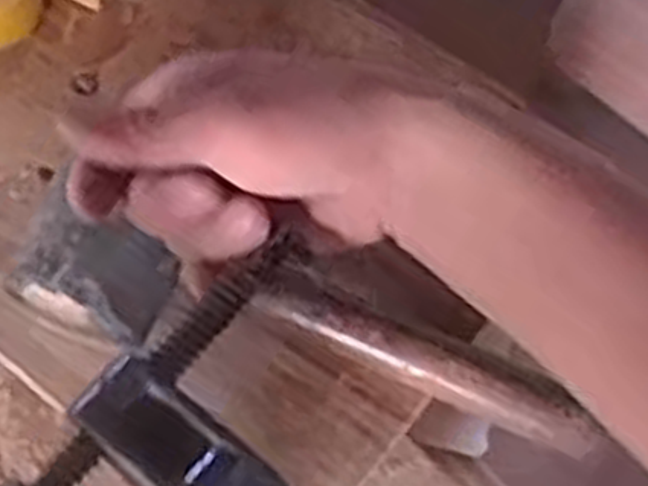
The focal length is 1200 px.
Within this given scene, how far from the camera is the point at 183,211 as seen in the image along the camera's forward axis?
17.10 inches

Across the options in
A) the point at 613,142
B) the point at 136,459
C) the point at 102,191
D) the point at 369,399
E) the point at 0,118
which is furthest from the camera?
the point at 613,142

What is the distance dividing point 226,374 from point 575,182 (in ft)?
1.143

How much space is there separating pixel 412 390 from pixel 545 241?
30.5cm

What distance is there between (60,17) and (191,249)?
43.0cm

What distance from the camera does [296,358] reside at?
2.384ft

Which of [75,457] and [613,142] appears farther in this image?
[613,142]

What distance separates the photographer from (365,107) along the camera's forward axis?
41.9 centimetres

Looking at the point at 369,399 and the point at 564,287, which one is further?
the point at 369,399

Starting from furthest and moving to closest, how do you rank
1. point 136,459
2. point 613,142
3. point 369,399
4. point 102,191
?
point 613,142 → point 369,399 → point 102,191 → point 136,459

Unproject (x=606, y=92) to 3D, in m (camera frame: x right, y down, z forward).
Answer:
(0.363, -0.196, 1.580)

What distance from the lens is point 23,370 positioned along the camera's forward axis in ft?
2.341

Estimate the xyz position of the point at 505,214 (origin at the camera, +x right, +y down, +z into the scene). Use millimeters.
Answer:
(62, -10, 420)

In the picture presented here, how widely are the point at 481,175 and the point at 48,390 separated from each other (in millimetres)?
386

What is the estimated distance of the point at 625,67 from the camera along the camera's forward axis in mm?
1509

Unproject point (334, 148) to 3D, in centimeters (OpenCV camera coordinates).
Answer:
(0.4, -3.3, 42.0)

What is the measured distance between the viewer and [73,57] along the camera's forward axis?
0.810m

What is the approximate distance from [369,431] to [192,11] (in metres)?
0.320

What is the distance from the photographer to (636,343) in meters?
0.420

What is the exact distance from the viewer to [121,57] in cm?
81.3

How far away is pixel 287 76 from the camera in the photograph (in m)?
0.419

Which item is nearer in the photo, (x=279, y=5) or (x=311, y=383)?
(x=311, y=383)

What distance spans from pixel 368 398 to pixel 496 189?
0.316 meters
